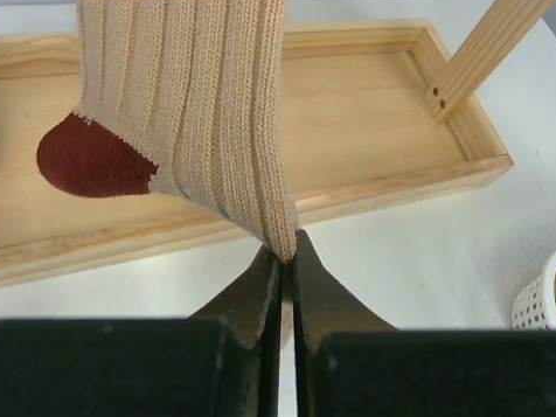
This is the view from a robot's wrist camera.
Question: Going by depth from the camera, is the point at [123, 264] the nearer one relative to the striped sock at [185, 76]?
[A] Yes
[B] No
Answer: [B]

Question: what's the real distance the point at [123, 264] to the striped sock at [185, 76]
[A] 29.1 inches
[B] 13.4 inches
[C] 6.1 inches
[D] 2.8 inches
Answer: [B]

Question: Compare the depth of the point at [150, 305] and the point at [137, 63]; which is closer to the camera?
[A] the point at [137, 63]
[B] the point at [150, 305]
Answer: [A]

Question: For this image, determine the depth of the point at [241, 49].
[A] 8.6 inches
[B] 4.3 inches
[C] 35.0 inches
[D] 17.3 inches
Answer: [B]

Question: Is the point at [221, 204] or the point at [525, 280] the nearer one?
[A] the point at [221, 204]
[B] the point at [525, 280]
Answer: [A]

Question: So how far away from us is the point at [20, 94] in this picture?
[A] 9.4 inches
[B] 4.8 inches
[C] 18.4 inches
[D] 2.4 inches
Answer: [C]

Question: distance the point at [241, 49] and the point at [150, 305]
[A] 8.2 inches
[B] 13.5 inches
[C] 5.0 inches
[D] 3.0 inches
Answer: [B]

